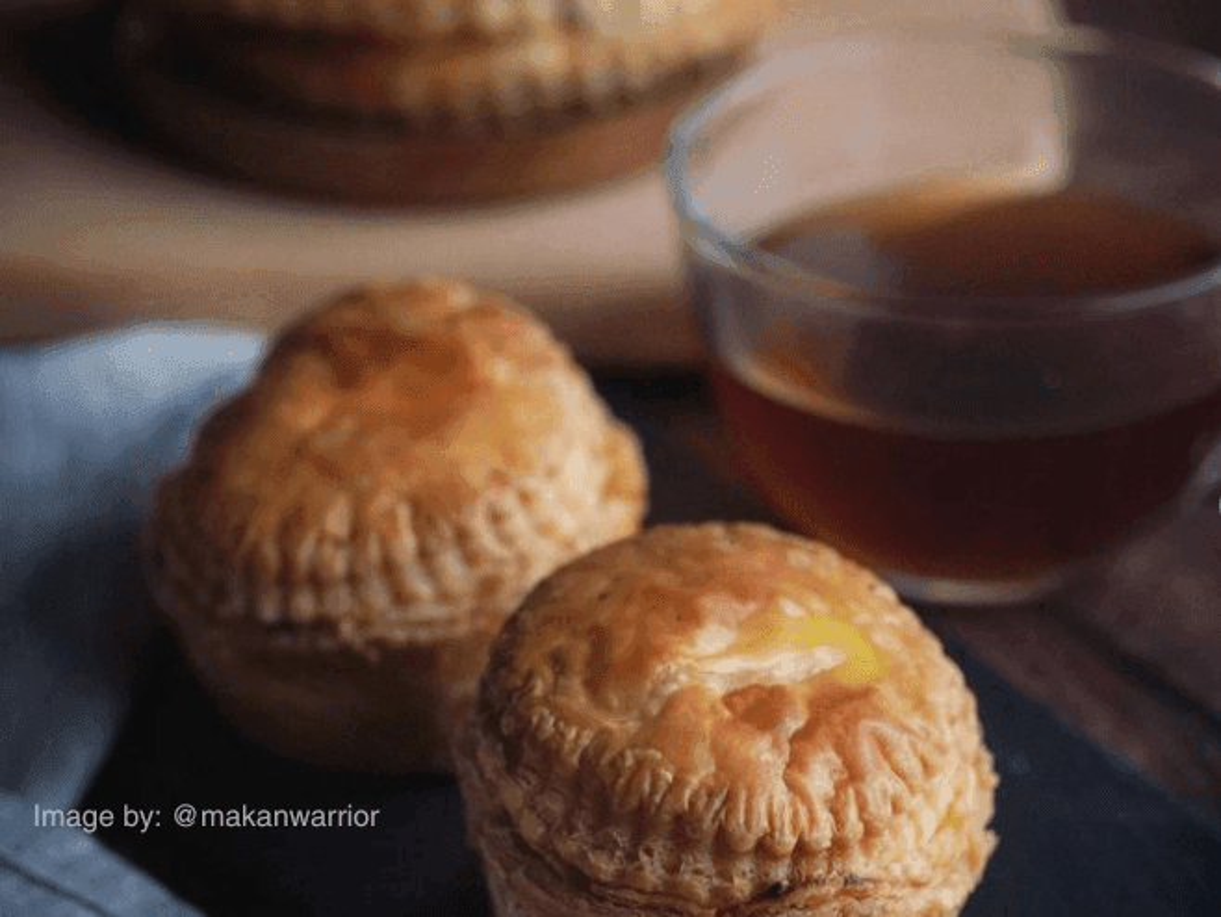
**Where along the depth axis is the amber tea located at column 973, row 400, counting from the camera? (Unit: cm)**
40.3 centimeters

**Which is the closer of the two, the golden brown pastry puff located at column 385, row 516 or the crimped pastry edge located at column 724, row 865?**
the crimped pastry edge

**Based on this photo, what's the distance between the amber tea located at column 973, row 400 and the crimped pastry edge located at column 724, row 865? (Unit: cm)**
10.3 centimeters

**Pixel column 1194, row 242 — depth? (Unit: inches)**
17.1 inches

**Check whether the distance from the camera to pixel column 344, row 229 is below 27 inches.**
yes

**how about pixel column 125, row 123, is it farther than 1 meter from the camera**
no

